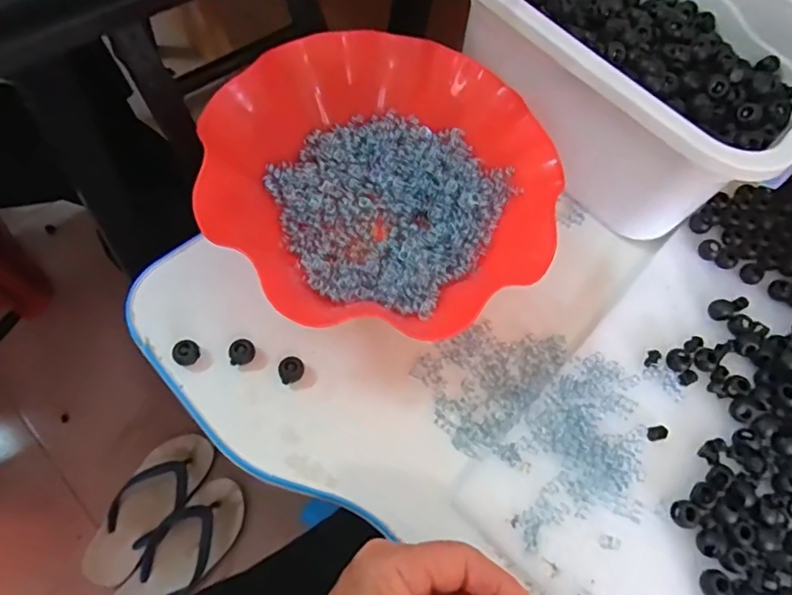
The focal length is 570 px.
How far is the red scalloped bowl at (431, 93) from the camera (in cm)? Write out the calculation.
Endpoints: (193, 184), (564, 184)
Physical size ≈ 24.4 cm
Size in the image = 564 - 193 = 371 px
Distance from the camera = focal length * physical size / size in the image = 570 * 24.4 / 371 = 37.5 cm
